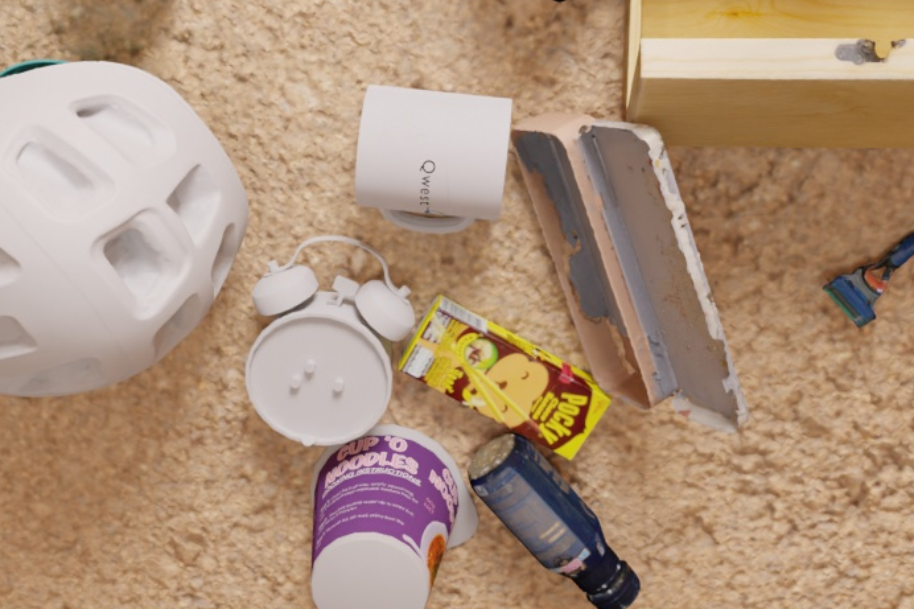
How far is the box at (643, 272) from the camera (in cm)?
80.7
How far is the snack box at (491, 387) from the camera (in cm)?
89.9
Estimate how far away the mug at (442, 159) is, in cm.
83.5
